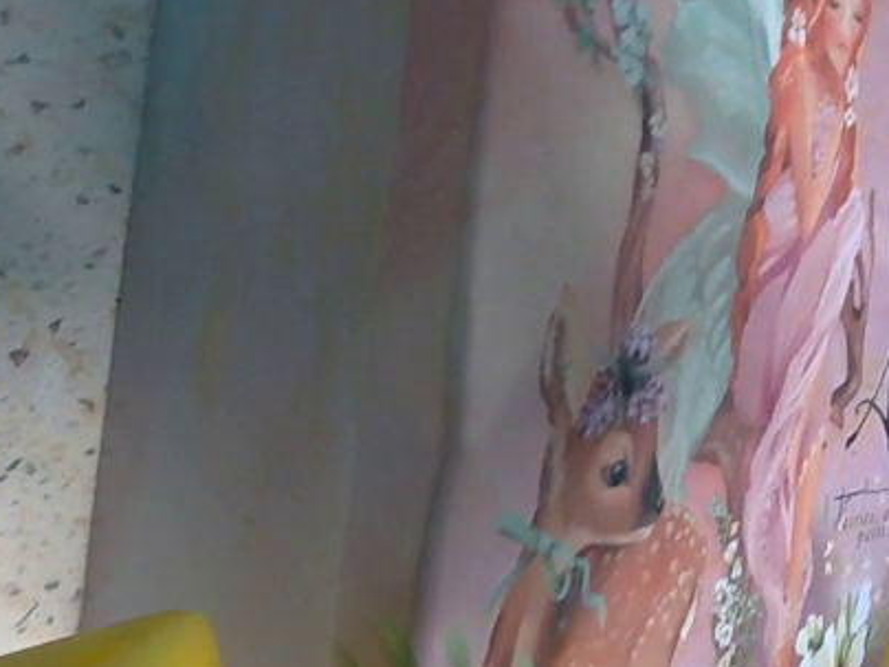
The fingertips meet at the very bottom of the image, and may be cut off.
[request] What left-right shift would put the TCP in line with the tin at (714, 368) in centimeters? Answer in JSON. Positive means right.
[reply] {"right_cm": 2.4}
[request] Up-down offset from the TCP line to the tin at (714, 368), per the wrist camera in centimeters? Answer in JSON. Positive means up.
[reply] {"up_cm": 1.3}
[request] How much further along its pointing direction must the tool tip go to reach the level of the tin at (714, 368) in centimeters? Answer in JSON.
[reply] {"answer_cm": 4.3}
